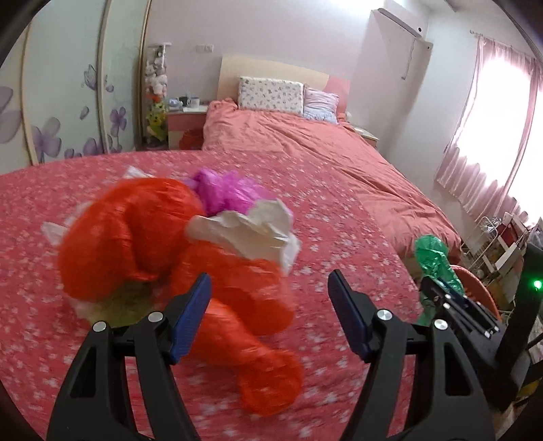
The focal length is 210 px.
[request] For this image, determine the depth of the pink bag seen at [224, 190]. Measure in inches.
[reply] 9.7 in
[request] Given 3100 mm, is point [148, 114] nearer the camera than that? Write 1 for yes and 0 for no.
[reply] 1
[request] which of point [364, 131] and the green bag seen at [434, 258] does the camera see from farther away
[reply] Point [364, 131]
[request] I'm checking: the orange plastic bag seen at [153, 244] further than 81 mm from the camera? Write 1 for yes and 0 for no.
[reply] 1
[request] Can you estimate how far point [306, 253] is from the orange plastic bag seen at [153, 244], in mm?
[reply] 175 mm
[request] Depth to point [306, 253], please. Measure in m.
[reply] 0.253 m
